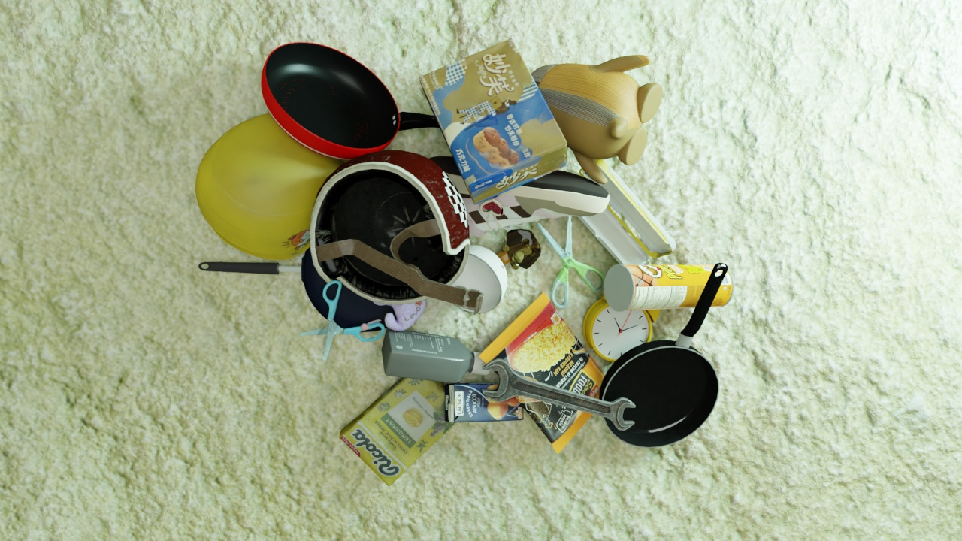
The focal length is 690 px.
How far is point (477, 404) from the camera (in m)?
1.11
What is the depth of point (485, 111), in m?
0.99
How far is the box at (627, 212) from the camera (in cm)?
114.2
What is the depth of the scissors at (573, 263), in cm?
116.1
